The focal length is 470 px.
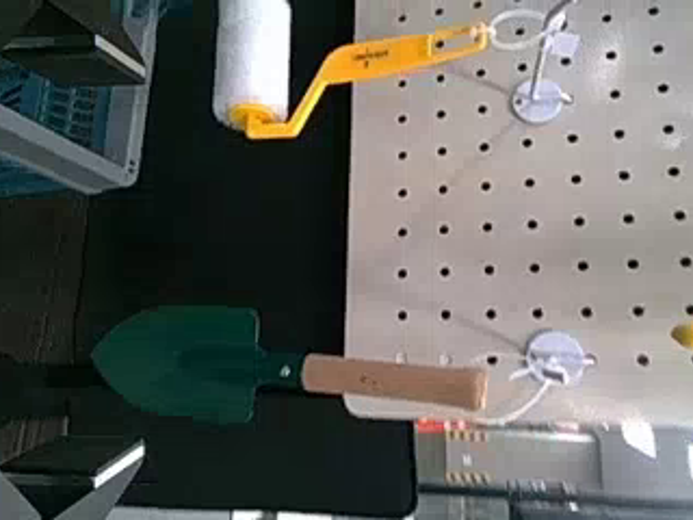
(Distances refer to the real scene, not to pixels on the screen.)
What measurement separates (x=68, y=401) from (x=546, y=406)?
0.378 m

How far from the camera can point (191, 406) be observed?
0.252 meters

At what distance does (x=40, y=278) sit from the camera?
399 mm

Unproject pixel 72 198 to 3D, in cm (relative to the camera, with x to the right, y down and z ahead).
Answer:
(-24.1, -5.5, 42.9)

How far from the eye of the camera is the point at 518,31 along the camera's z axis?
330 millimetres

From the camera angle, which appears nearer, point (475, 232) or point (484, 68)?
point (475, 232)

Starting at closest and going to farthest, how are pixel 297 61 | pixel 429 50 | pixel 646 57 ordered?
pixel 429 50 → pixel 646 57 → pixel 297 61

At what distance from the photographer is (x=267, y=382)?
24.3cm

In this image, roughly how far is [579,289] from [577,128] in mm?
108

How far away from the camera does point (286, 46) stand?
285 mm

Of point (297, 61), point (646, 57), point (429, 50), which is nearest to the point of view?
point (429, 50)

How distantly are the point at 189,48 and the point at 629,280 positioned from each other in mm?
414

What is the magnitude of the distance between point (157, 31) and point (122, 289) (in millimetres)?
249

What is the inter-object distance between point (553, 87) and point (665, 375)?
0.644 ft

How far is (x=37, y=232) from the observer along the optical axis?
0.401 meters

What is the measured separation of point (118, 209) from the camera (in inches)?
16.84

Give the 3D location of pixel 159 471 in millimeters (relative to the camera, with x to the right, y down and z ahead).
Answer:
(-148, 168, 379)

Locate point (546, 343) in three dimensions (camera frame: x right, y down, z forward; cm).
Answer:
(12.1, 5.1, 27.5)

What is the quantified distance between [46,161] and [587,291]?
311 millimetres

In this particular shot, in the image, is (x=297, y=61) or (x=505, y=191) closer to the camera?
(x=505, y=191)

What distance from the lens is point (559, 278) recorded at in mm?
285

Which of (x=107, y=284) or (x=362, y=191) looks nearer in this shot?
(x=362, y=191)

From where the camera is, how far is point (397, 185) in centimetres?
33.3
